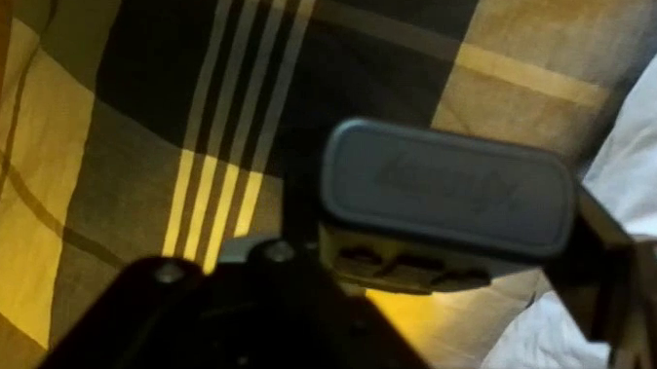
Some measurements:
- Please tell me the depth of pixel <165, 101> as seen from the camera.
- I'd estimate 0.32m.
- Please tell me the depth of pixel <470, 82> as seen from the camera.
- I'd estimate 0.29m.
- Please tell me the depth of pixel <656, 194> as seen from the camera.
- I'd estimate 0.27m.
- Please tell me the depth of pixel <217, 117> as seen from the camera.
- I'd estimate 0.31m.
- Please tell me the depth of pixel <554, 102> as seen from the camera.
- I'd estimate 0.29m.
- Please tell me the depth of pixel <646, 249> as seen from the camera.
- I'd estimate 0.13m.
